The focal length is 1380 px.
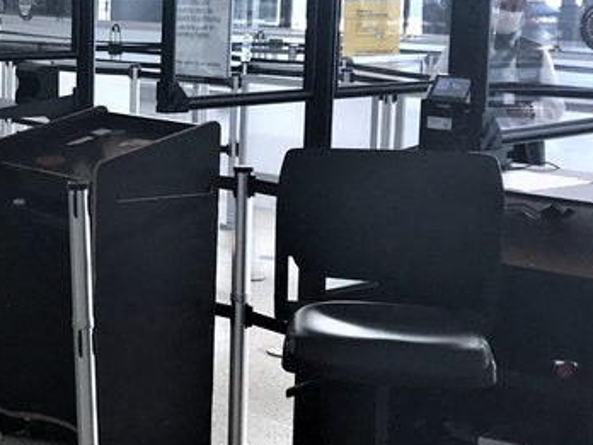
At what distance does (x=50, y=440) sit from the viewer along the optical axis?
426 centimetres

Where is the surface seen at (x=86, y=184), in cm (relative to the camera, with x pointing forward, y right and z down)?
(361, -55, -10)

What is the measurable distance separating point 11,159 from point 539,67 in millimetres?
1688

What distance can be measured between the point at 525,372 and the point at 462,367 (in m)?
0.38

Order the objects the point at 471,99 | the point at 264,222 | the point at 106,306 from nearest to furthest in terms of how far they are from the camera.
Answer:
1. the point at 471,99
2. the point at 106,306
3. the point at 264,222

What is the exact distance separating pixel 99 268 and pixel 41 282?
0.45 m

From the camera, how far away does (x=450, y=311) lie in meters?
2.79

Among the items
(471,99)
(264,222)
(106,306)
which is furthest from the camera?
(264,222)

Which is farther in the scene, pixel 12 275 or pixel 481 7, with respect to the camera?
pixel 12 275

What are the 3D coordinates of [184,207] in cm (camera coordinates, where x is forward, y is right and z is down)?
(393, -32, -4)

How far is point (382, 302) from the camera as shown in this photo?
9.73ft

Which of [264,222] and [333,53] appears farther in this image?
[264,222]

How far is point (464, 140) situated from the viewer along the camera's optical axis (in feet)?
8.92

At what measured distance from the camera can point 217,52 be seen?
3907mm

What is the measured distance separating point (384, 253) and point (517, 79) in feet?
1.45

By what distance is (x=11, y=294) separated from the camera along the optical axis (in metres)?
4.14

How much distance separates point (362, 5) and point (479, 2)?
1.83 m

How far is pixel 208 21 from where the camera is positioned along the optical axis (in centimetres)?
393

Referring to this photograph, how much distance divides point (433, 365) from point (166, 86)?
64.0 inches

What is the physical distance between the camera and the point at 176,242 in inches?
154

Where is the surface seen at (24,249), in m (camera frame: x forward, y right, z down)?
(4.12, -0.82, 0.08)

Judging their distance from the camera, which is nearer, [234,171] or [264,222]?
[234,171]

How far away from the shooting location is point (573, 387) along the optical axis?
2.74 m
